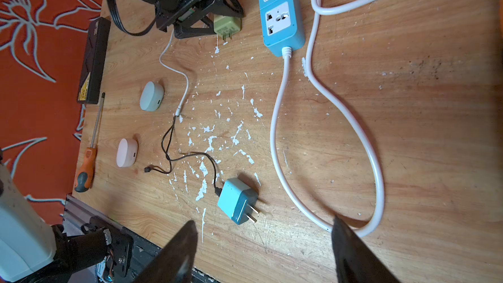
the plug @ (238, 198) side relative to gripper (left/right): left
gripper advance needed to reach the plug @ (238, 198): 12.0 cm
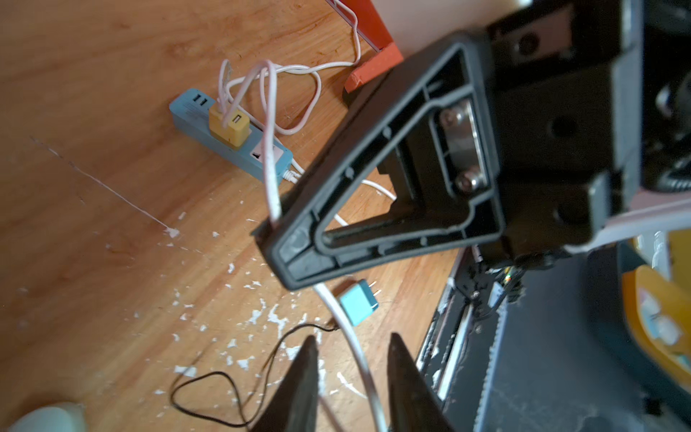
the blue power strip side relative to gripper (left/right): left
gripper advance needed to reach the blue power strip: 27.7 cm
